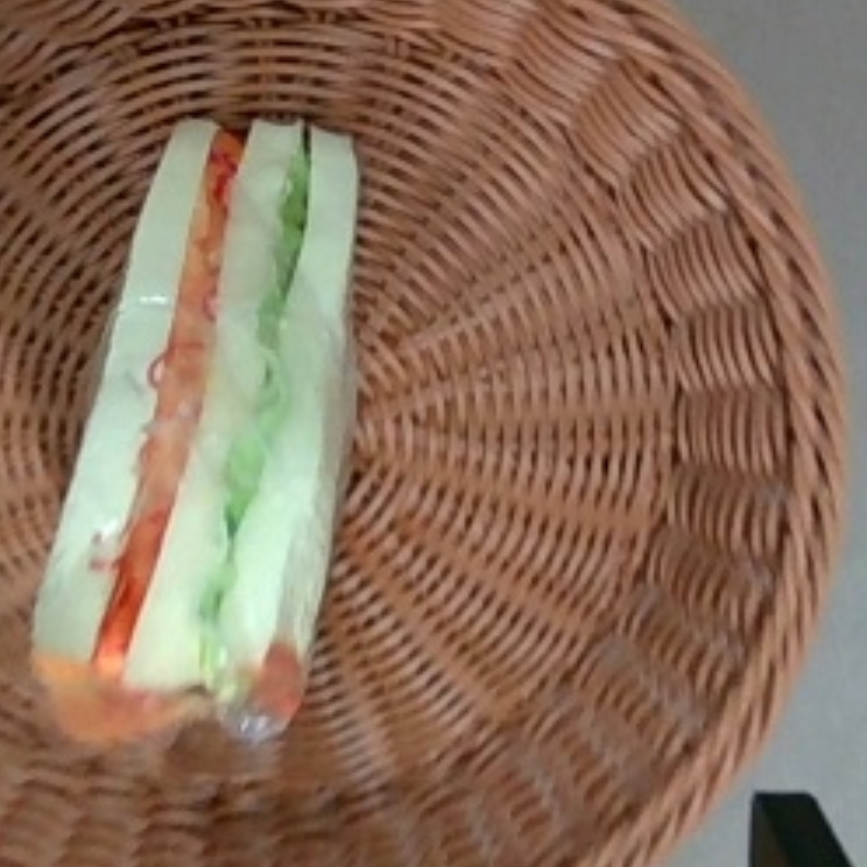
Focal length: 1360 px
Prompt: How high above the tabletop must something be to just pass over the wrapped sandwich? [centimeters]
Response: 11.0

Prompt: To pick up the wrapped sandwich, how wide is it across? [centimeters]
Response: 5.4

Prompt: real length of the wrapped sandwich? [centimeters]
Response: 14.3

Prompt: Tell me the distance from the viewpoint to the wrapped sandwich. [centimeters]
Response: 27.5

